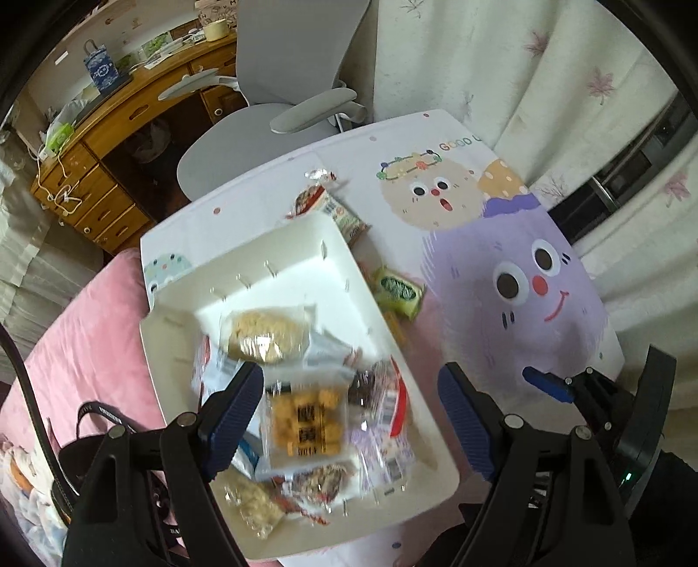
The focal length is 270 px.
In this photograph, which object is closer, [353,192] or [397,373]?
[397,373]

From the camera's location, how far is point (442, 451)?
0.21m

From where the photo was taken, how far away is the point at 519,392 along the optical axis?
0.29 metres

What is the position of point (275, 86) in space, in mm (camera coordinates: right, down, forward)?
(-217, -627, 606)

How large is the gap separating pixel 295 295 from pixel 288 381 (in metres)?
0.13

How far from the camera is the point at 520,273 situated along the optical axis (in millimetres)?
342

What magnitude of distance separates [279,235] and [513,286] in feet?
1.06

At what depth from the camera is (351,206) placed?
0.37m

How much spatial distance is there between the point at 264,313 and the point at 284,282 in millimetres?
55

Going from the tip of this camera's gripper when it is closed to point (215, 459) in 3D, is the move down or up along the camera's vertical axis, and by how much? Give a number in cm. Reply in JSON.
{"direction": "down", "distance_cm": 1.7}

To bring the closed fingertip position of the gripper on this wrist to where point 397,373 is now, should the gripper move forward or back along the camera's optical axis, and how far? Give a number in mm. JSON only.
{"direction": "forward", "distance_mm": 127}

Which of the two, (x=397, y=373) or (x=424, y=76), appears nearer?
(x=397, y=373)

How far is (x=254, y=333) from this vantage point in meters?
0.29

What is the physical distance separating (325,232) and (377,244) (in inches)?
3.62

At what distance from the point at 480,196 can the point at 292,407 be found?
1.347 ft

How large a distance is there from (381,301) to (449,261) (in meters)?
0.12

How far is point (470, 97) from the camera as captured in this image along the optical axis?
0.39 meters

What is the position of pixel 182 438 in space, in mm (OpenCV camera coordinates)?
(-51, 44, 63)

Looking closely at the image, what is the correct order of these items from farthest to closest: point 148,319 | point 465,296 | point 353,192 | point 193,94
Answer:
point 193,94 > point 353,192 > point 465,296 > point 148,319

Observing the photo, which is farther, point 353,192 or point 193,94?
point 193,94

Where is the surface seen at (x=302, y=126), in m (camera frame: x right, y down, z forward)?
(-0.083, -0.313, 0.423)

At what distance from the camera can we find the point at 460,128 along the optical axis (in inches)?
17.32

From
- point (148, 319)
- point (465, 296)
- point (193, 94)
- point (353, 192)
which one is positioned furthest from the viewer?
point (193, 94)

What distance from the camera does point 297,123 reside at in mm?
410

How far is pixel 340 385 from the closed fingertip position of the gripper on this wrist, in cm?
13.7

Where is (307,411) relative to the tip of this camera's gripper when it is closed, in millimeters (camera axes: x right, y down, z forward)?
(-37, 73, 99)

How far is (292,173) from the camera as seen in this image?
39.7 cm
